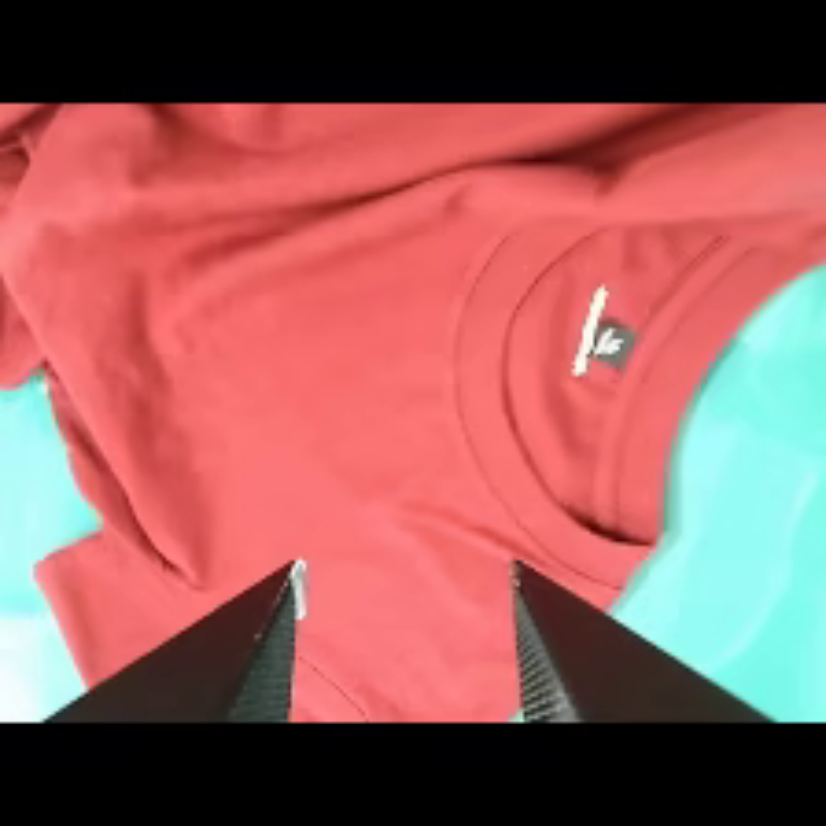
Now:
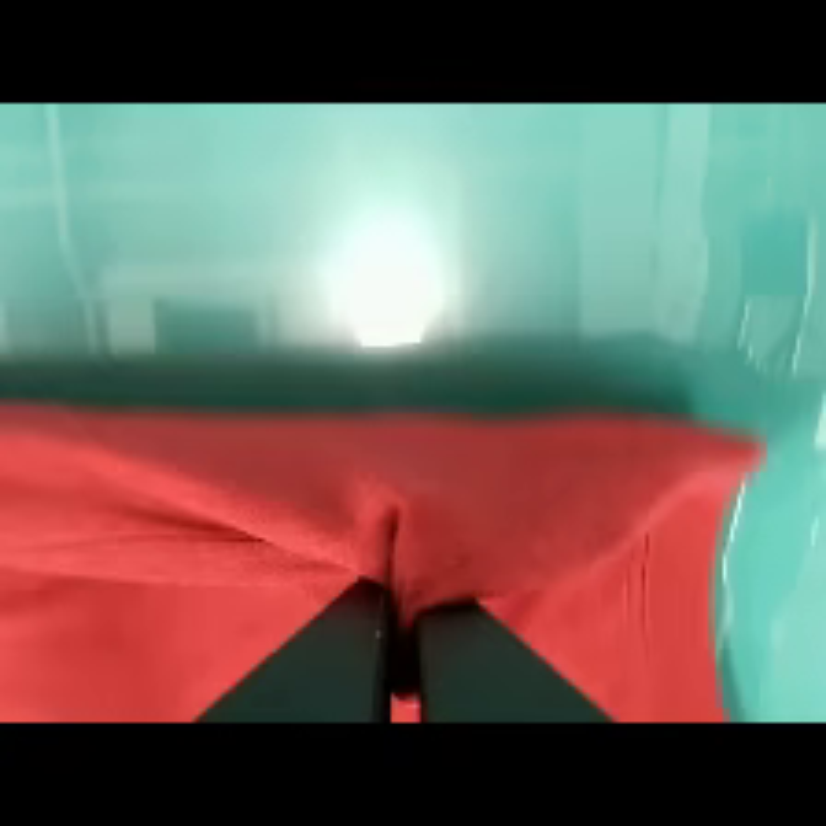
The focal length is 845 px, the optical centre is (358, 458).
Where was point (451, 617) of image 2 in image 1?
on the gripper
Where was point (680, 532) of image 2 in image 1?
out of view
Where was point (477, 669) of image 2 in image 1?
on the gripper
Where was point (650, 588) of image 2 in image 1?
out of view
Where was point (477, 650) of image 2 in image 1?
on the gripper
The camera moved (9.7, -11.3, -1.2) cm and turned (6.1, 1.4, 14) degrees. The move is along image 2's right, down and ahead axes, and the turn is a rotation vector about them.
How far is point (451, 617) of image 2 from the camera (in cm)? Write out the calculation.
Match in image 1: it moves with the camera, so can't triangulate
Depth ≈ 13.6 cm
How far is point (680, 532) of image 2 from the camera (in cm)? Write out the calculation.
Match in image 1: out of view, so can't triangulate
Depth ≈ 25.9 cm
